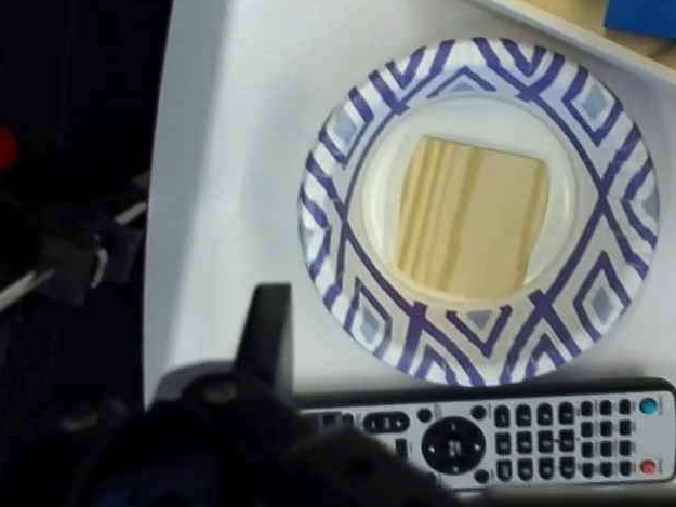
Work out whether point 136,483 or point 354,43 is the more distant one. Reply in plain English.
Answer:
The more distant is point 354,43.
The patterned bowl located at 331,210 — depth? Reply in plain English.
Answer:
About 34.5 centimetres.
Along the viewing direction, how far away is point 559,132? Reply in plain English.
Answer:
I'd estimate 34.1 centimetres.
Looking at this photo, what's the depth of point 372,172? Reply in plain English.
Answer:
Maybe 36.0 centimetres.
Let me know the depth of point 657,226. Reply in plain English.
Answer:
Looks like 32.6 centimetres.
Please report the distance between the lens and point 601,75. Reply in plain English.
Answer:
It's about 34.3 centimetres away.
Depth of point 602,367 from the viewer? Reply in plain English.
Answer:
Estimated at 37.5 centimetres.
